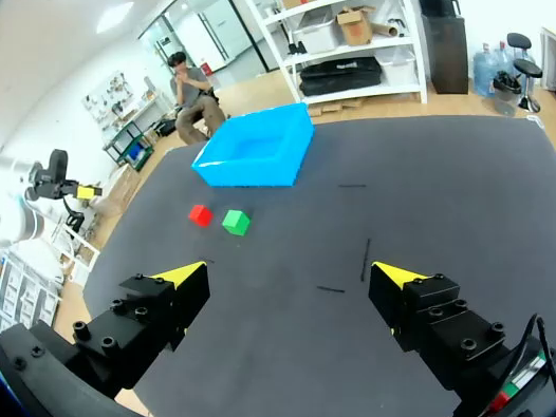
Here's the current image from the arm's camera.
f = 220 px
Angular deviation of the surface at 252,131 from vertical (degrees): 6
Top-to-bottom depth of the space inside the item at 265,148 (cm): 7.1
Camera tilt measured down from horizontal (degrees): 45
